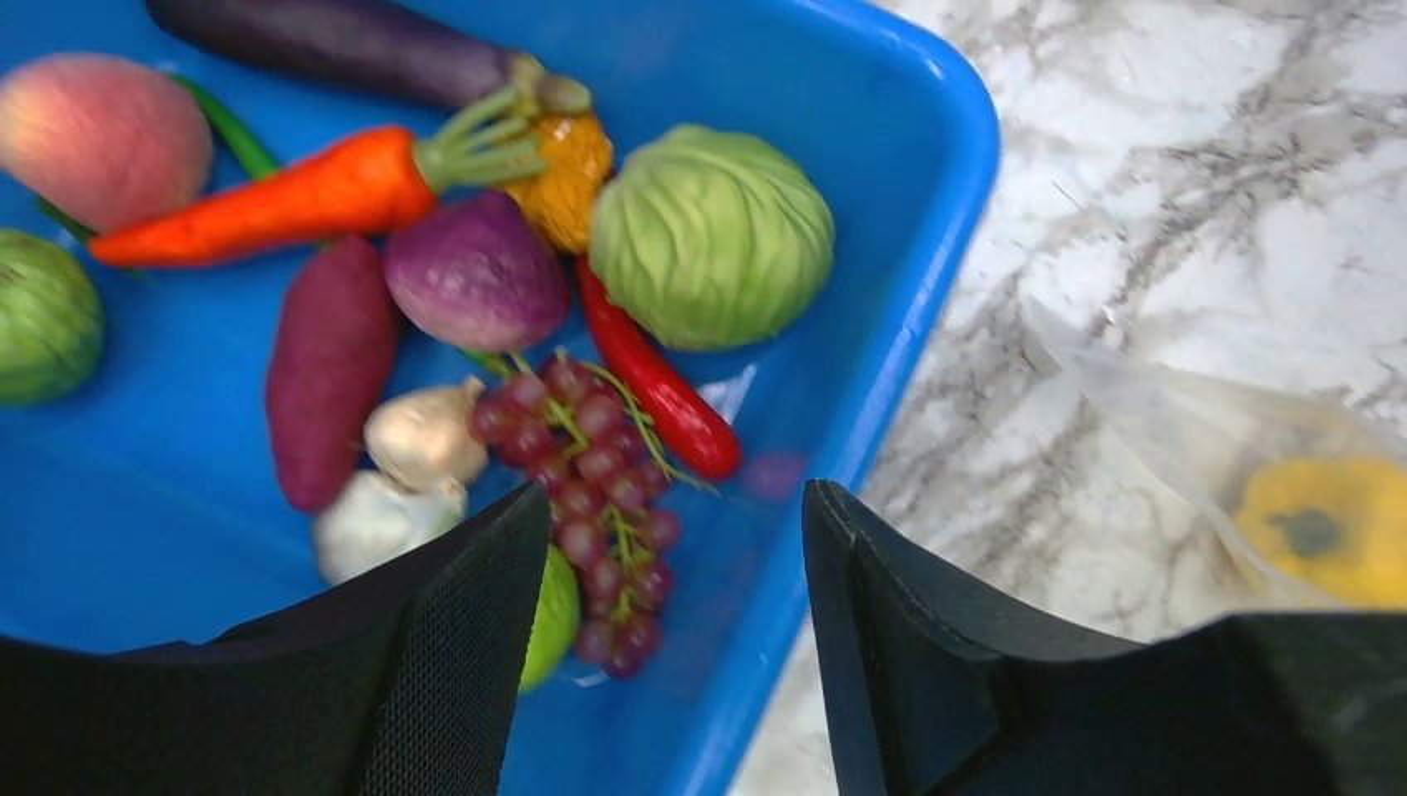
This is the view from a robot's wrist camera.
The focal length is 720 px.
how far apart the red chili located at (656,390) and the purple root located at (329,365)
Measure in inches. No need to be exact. I get 5in.
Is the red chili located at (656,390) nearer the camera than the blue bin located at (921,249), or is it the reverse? It's the blue bin.
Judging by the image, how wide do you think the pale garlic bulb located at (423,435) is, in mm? It's about 41mm across.
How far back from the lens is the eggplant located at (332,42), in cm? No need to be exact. That's 31cm.
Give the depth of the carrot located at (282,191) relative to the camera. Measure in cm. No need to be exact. Looks like 29cm.
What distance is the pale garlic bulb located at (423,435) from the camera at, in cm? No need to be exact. 29cm or so.
